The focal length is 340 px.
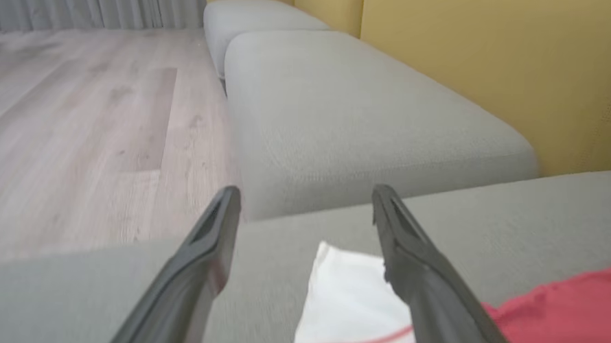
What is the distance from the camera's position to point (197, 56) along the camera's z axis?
91.00 inches

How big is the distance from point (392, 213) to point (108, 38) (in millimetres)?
3277

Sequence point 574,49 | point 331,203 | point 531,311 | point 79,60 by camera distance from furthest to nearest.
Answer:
point 79,60 → point 574,49 → point 331,203 → point 531,311

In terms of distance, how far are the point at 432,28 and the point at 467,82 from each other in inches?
9.48

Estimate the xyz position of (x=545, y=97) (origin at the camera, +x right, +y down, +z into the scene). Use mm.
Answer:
(502, -155, 689)

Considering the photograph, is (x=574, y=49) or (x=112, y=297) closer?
(x=112, y=297)

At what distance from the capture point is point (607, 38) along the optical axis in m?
0.572

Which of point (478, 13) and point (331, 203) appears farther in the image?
point (478, 13)

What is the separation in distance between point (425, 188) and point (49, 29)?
12.002 feet

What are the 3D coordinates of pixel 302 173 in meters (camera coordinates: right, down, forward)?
(-0.005, 0.004, 0.546)

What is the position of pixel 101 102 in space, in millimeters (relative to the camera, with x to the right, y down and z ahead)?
(-976, -331, 1577)

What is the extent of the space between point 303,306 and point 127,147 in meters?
1.176

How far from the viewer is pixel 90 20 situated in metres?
2.954

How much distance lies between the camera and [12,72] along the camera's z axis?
1912mm

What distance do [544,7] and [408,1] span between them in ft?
1.771

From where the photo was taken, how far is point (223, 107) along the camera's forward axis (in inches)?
62.17

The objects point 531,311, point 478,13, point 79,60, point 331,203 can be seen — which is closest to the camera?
point 531,311

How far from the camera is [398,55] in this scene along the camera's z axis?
4.001ft

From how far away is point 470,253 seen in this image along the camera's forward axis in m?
0.341

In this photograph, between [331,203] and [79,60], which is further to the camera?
[79,60]

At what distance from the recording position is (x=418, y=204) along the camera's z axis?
43.3 cm

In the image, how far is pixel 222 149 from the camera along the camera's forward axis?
4.122 feet

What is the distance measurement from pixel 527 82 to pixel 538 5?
16.0 cm
